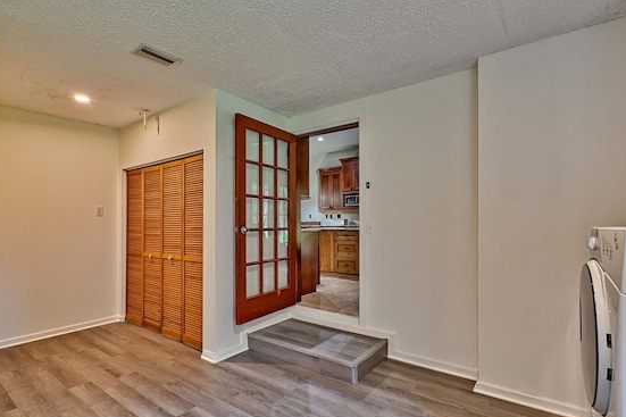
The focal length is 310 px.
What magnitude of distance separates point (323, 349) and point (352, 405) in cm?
60

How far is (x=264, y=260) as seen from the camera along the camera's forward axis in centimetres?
303

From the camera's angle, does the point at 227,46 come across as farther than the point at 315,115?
No

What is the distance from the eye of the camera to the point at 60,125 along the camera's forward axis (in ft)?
11.3

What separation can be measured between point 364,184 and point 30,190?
3345 mm

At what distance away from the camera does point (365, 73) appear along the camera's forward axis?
2438 mm

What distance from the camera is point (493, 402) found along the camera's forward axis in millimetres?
1921

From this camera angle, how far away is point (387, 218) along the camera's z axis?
2.71m

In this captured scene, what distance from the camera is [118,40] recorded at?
2.01m

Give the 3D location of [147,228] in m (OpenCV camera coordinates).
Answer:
(-1.87, 0.24, 3.56)

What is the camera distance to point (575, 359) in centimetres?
179

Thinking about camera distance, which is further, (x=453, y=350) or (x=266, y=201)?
(x=266, y=201)

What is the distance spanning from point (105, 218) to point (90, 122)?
1.10m

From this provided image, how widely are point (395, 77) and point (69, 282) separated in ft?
12.8

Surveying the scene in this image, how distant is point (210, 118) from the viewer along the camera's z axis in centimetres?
277

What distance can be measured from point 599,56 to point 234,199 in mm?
2684

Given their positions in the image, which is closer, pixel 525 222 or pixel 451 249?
pixel 525 222

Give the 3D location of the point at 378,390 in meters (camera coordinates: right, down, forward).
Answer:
(0.46, 1.27, 2.11)

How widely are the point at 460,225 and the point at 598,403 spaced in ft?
4.88

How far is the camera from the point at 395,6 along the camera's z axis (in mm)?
1683

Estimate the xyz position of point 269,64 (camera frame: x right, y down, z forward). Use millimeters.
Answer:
(-311, -1044, 2322)

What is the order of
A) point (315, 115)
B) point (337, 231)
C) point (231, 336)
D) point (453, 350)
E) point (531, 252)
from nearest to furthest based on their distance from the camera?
point (531, 252), point (453, 350), point (231, 336), point (315, 115), point (337, 231)

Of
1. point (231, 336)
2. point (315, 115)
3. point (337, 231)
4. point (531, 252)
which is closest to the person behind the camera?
point (531, 252)
